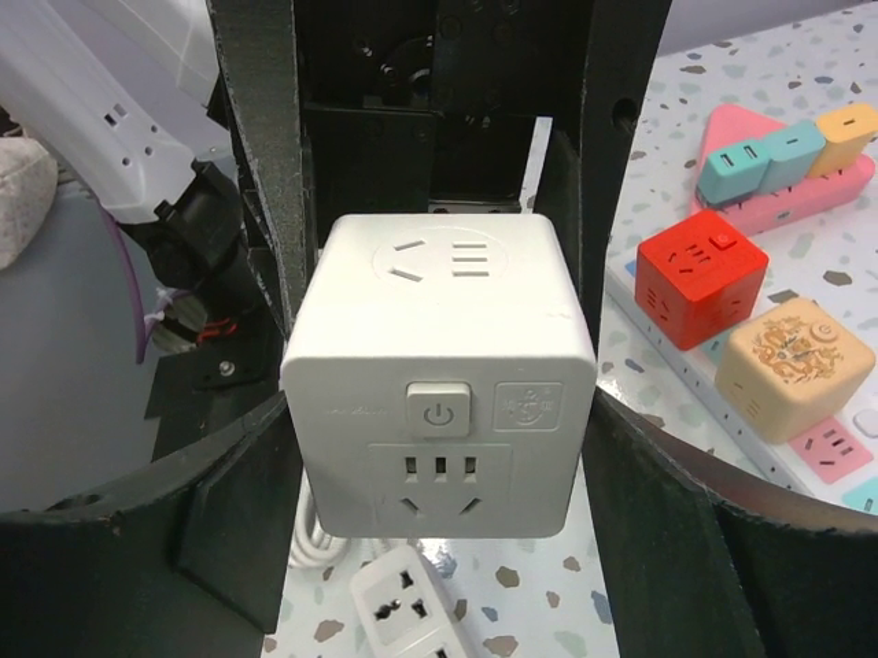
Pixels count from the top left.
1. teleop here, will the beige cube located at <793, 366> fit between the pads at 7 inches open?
Yes.
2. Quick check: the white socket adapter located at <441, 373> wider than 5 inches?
No.
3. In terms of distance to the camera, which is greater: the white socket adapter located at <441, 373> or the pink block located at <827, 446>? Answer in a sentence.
Between the white socket adapter located at <441, 373> and the pink block located at <827, 446>, the object deeper in the scene is the pink block.
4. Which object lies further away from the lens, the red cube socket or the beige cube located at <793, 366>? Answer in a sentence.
Depth comparison of the red cube socket and the beige cube located at <793, 366>: the farther is the red cube socket.
